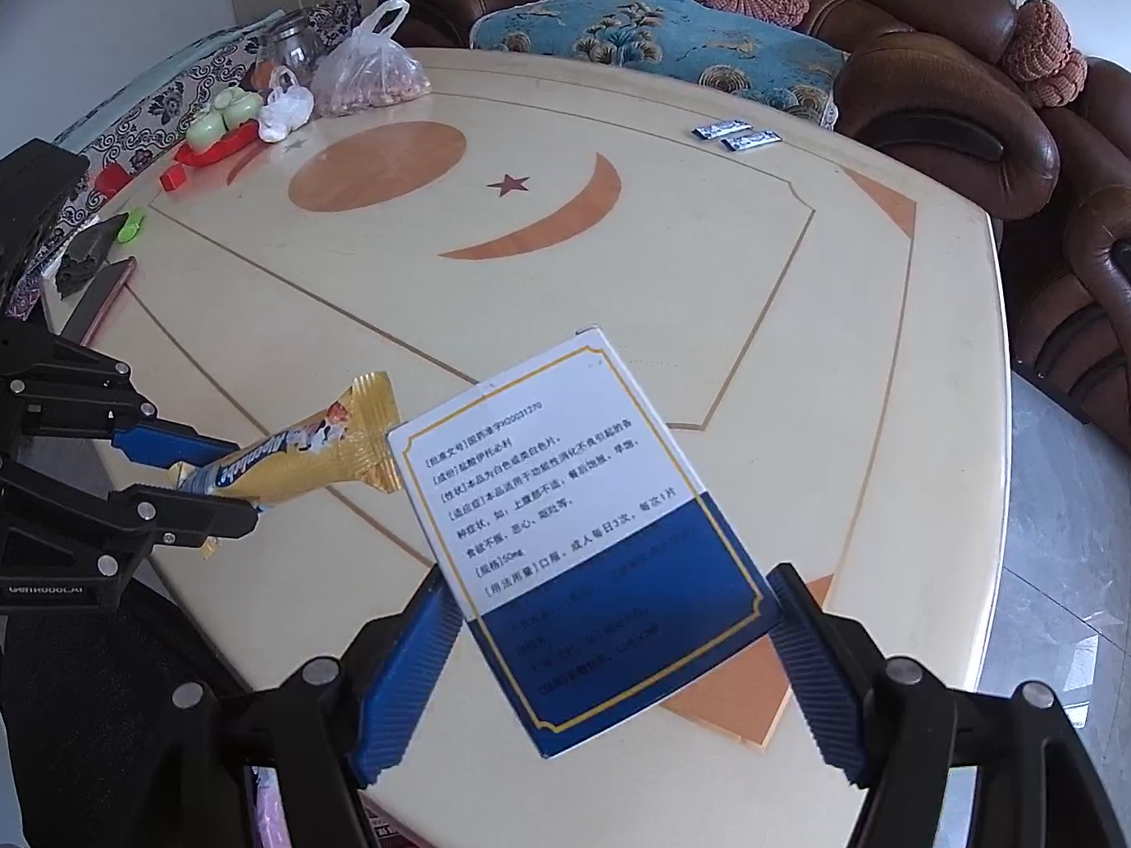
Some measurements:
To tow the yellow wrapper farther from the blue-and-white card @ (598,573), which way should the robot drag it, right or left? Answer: left
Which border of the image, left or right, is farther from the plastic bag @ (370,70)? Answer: right
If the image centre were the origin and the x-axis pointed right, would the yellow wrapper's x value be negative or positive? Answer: negative
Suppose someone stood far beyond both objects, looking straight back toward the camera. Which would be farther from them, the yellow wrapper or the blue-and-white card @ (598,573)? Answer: the blue-and-white card
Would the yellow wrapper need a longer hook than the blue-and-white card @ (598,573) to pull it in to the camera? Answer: yes
